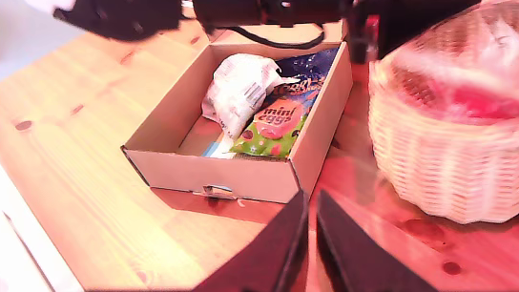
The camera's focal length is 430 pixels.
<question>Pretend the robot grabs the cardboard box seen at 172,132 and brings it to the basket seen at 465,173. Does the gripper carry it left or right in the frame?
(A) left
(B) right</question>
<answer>(B)</answer>
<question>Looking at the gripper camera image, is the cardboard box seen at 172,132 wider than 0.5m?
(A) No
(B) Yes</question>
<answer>(A)</answer>
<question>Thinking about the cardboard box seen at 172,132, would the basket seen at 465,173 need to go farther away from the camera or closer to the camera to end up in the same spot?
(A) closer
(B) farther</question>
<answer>(B)</answer>
